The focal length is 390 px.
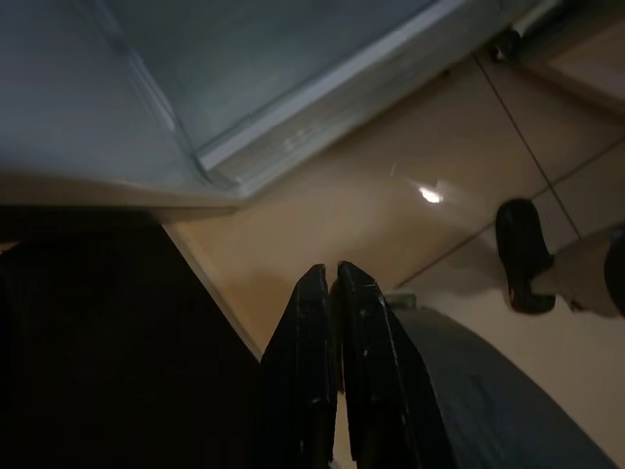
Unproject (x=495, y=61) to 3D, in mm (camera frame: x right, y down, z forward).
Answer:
(288, -277, 610)

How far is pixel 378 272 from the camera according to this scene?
2.070 ft

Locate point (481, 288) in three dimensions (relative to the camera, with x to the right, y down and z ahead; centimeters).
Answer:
(27.7, 8.6, 63.8)

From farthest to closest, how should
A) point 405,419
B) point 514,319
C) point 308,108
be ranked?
point 514,319 > point 308,108 > point 405,419

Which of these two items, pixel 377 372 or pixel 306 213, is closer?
pixel 377 372

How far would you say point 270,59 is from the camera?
51.3 cm

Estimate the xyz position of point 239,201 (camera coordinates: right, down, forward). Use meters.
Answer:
(-0.105, -0.049, 0.557)

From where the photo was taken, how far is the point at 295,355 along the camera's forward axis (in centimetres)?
7.1

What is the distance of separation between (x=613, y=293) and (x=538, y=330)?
1.225 feet

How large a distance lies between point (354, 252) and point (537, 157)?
33.6 cm

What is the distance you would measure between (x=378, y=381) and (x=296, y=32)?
0.532 m

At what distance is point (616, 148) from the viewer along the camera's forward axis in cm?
63.0

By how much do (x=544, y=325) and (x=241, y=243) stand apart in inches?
20.35

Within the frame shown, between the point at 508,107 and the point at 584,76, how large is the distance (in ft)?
0.354

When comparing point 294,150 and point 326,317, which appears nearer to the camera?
point 326,317

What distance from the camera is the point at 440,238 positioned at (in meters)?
0.633

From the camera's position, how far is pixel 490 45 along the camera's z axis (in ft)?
1.981

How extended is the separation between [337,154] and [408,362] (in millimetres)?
556

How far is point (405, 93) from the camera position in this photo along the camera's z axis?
0.583 meters

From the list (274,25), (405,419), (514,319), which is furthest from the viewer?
(514,319)

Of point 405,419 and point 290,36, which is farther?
point 290,36

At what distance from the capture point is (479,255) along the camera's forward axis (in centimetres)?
63.6

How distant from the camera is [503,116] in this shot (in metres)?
0.622
